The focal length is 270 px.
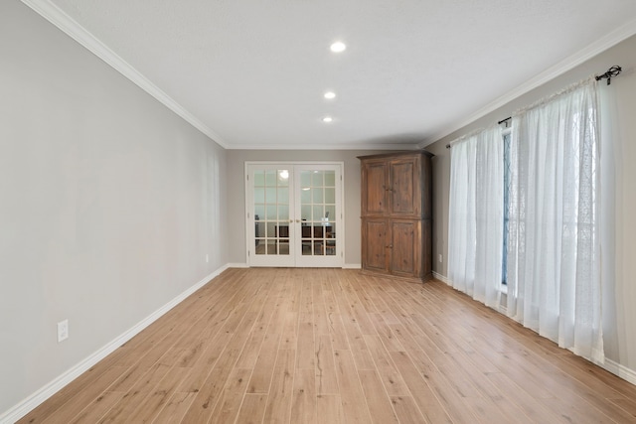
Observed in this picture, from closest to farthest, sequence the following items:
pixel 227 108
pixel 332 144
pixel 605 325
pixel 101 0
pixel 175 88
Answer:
pixel 101 0
pixel 605 325
pixel 175 88
pixel 227 108
pixel 332 144

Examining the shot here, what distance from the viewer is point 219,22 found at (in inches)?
70.8

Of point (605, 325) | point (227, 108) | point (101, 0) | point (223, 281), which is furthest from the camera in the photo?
point (223, 281)

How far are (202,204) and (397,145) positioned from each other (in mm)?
3676

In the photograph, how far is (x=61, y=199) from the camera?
179 cm

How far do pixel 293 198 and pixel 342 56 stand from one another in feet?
11.2

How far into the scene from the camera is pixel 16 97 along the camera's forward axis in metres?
1.52

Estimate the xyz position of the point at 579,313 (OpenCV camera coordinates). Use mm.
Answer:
(2010, 778, 2076)

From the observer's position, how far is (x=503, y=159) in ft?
10.1

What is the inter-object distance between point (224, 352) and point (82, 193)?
1.62 meters

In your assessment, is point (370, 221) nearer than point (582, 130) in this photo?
No

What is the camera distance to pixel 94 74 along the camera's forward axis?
6.86 feet

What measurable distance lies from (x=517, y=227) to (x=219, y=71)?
326 cm

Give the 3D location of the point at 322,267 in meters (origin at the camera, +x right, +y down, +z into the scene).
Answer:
(0.09, 1.11, 5.40)

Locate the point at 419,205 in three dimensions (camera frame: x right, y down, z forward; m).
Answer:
(1.65, -0.11, 4.37)

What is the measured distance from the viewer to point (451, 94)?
296 cm

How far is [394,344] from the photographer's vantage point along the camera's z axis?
2.38m

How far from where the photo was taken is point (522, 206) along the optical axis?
2.70 metres

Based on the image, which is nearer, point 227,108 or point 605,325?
point 605,325

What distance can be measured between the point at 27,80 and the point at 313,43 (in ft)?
5.88

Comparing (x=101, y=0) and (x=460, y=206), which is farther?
(x=460, y=206)

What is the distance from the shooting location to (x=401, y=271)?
4527mm

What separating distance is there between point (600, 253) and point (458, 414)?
1556 mm
